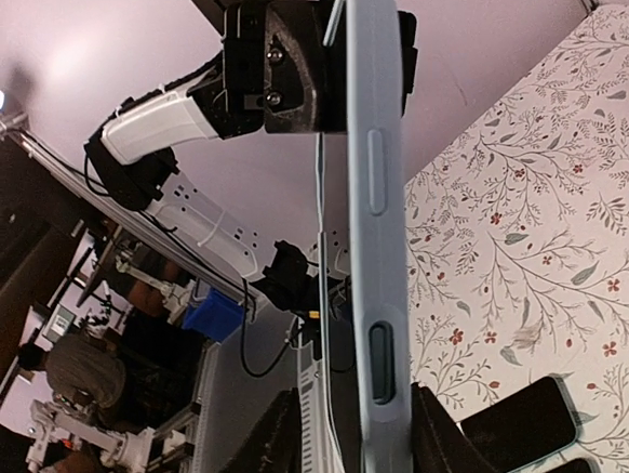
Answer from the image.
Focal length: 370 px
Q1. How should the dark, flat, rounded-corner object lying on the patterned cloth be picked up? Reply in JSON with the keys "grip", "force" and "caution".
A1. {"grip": "pinch it by its opposite long edges", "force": "gentle", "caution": "avoid scratching or pressing hard on the flat face"}

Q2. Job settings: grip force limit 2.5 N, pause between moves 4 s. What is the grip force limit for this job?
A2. 2.5 N

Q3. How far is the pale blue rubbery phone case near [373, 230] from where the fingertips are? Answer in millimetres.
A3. Around 53 mm, I'd say.

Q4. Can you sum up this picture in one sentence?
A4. A pale blue phone case is held up close to the camera above a table covered in a floral cloth, with white and black robot arms and a person in the background.

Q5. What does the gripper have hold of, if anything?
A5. A pale blue phone case

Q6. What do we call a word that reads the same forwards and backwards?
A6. A word that reads the same in both directions is called a palindrome.

